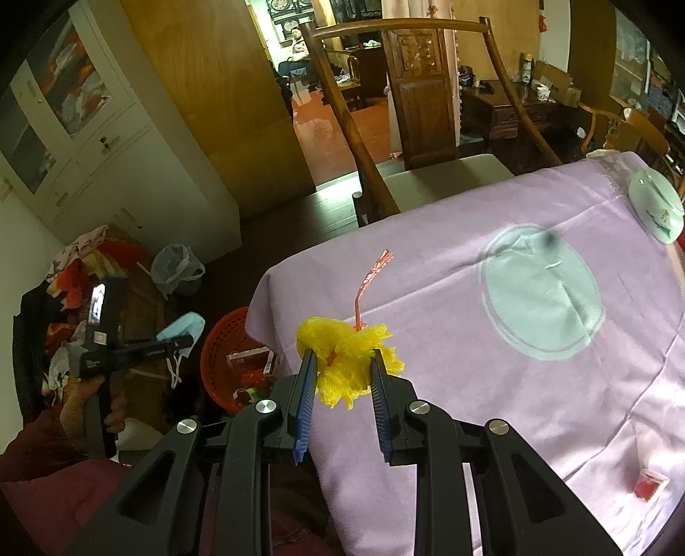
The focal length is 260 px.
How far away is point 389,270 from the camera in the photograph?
0.836 ft

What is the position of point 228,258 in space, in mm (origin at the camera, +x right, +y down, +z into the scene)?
(-654, -185, 1377)

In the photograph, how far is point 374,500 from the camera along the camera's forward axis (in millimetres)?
160

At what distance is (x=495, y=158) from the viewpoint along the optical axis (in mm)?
658

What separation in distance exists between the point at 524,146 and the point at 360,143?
1.707 ft

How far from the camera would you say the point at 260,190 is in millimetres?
1532

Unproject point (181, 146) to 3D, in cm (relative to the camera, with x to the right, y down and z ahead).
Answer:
(-73.8, -65.9, 88.8)

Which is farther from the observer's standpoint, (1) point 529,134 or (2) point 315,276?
(1) point 529,134

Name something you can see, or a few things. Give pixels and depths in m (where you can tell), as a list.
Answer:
- table (471,406): 0.185 m
- pink strip (376,267)
- small red scrap (650,488)

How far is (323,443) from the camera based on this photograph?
0.626 feet

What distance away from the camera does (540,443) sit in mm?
152

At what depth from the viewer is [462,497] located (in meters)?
0.040

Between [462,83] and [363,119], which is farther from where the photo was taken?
[363,119]

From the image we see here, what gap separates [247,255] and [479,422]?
1.384 m

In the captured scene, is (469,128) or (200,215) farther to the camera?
(469,128)

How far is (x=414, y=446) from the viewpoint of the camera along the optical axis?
0.064 meters

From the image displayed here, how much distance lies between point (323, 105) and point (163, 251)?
8.965 feet

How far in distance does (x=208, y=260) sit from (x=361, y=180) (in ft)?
3.737
